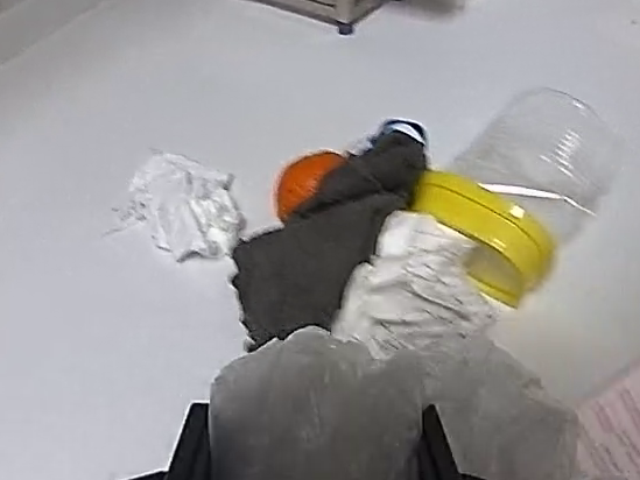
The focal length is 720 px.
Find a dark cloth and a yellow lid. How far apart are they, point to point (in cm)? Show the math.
Dark cloth: at (289, 270), depth ~ 31.0 cm
Yellow lid: at (517, 249), depth ~ 29.1 cm
Difference across the image ~ 9.6 cm
Depth difference = 31.0 - 29.1 = 1.9 cm
Total distance = sqrt(difference across the image**2 + depth difference**2) = sqrt(9.6**2 + 1.9**2) = 9.8 cm
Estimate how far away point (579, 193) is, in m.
0.384
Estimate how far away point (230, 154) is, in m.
0.429
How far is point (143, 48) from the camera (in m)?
0.528
